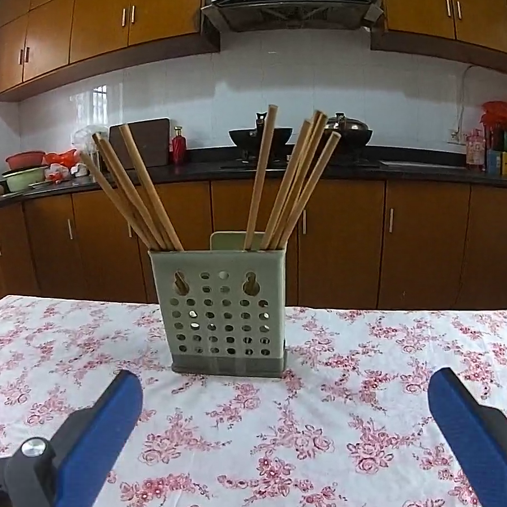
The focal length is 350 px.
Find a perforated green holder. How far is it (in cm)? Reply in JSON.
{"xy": [223, 295], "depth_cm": 32.3}
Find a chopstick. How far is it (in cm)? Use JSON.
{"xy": [167, 224], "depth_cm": 29.1}
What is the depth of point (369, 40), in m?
1.608
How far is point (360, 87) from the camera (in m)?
1.717
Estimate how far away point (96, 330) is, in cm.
42.8
